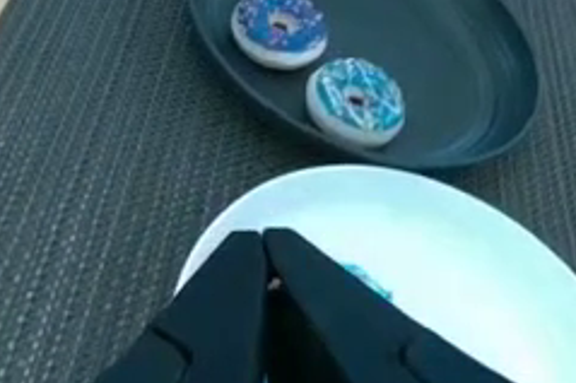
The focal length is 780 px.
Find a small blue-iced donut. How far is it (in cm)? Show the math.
Position in the image: (278, 20)
Endpoints: (232, 28), (326, 28)
Apparent size = 326 - 232 = 94 px
Real size: about 5.0 cm
Depth = focal length * real size / apparent size = 780 * 5.0 / 94 = 41.5 cm
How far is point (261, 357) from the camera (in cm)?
7.7
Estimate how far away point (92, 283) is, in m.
0.302
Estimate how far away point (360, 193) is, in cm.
34.1
